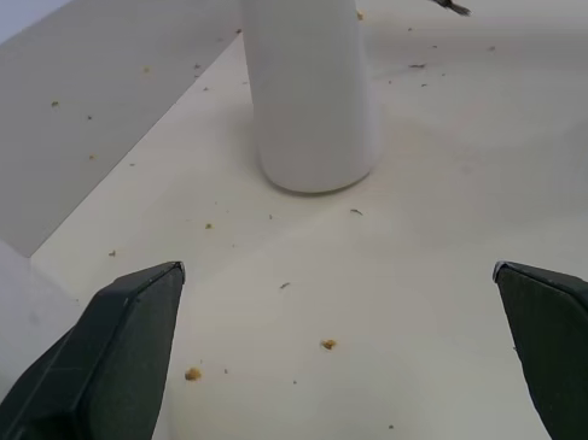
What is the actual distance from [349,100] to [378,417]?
0.171 meters

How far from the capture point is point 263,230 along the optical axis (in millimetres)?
293

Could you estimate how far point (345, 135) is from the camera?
0.285 m

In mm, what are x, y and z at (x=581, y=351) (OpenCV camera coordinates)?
(45, 21, 73)

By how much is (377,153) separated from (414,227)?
0.069 metres

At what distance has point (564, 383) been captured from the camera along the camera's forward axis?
0.257 feet

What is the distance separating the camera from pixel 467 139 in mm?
323

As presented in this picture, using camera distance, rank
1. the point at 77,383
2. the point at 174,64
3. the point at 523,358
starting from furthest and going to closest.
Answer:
the point at 174,64
the point at 523,358
the point at 77,383

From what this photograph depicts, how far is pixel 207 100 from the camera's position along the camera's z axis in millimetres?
438

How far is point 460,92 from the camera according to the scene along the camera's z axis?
0.369 metres

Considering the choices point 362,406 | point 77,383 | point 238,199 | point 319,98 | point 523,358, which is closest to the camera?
point 77,383

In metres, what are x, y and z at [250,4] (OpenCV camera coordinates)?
(-0.021, -0.107, 0.240)

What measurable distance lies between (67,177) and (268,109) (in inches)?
7.87

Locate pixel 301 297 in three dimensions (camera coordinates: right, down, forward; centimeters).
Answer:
(0.4, 4.1, 25.0)

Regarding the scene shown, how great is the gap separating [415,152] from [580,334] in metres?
0.260

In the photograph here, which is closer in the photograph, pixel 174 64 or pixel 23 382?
pixel 23 382

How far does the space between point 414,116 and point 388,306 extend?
0.175 m

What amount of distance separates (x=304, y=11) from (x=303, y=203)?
11.5 cm

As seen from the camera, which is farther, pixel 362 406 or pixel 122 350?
pixel 362 406

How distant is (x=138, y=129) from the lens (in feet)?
1.381

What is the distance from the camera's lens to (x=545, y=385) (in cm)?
8.5

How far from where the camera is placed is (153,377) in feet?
0.270
